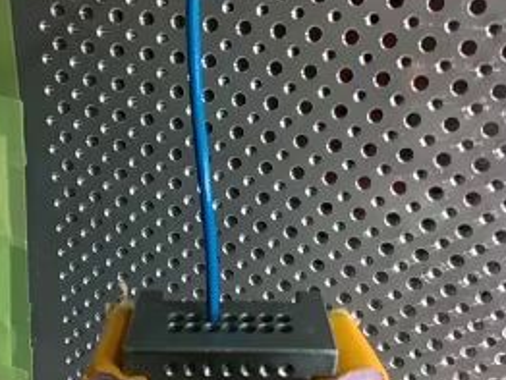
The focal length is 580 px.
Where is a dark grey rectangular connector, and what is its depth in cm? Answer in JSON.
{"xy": [267, 346], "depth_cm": 11.0}
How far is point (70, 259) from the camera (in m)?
0.438
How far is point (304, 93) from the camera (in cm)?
33.6
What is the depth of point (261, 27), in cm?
32.9
